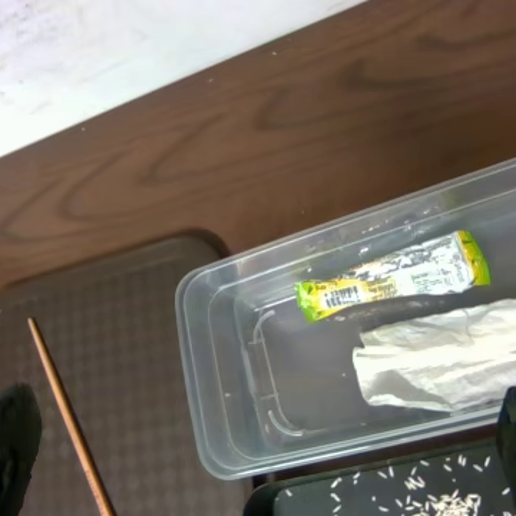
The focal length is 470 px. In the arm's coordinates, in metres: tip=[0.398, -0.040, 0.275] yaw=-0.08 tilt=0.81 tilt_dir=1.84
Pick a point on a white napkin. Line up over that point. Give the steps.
White napkin: at (440, 363)
Spot straight below the gripper: (391, 416)
Offset right in the image ≈ 0.038 m
Offset up in the image ≈ 0.035 m
Image right, in the arm's axes = (cos(yaw), sin(yaw)) = (cos(-0.08), sin(-0.08)) = (0.997, -0.080)
Image up, in the arm's axes = (-sin(yaw), cos(yaw)) = (0.080, 0.997)
Move = offset right × image right + offset up × image up = 0.038 × (0.997, -0.080) + 0.035 × (0.080, 0.997) = (0.041, 0.032) m
Target = tip + move = (0.398, -0.040) + (0.041, 0.032) = (0.439, -0.008) m
Length of the move = √(0.041² + 0.032²) = 0.052 m
Lined up before moving (within 0.02 m)? 0.052 ≥ 0.02, so no
